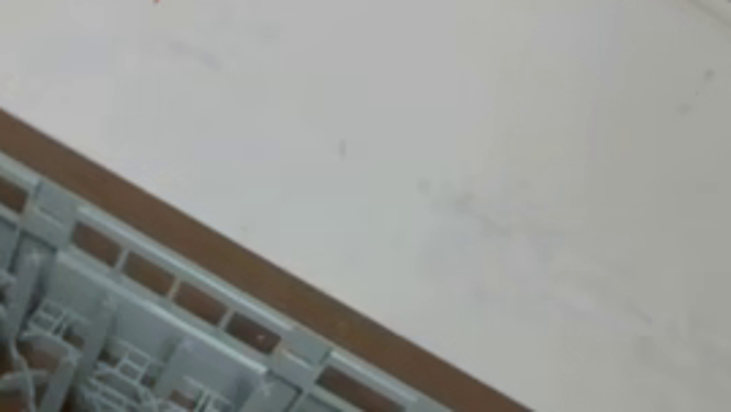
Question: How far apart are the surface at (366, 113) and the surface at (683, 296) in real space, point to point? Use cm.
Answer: about 28.0cm

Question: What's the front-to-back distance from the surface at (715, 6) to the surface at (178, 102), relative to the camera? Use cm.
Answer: about 10.8cm

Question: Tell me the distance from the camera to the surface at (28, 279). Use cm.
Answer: about 58.4cm

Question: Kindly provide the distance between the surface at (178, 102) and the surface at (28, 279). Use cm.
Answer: about 19.5cm

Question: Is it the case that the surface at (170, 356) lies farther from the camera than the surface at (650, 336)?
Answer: no

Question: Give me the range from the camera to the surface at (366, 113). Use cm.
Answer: about 67.7cm

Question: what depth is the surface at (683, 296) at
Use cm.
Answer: about 69.8cm

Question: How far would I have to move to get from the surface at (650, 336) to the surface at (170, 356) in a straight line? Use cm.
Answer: about 38.1cm

